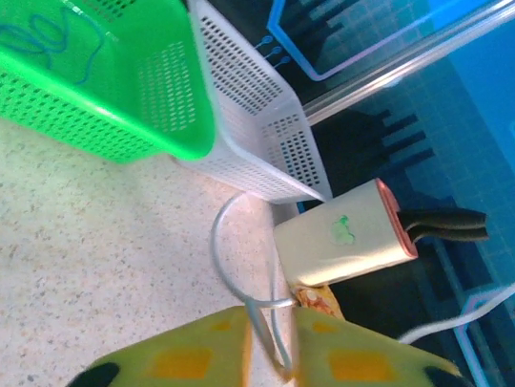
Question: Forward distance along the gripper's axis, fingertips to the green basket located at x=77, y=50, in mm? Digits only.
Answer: 366

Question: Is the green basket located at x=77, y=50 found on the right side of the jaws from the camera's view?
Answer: nope

